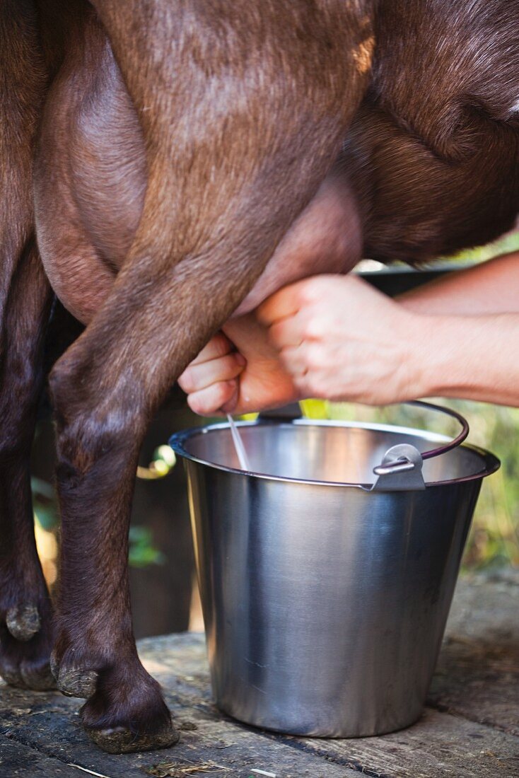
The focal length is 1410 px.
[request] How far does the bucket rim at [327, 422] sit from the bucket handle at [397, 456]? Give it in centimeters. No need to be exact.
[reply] 22cm
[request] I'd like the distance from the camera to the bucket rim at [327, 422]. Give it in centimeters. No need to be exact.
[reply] 124cm
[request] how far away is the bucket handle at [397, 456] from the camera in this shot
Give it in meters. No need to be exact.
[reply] 1.02m
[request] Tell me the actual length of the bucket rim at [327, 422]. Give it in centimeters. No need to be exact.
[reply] 28cm
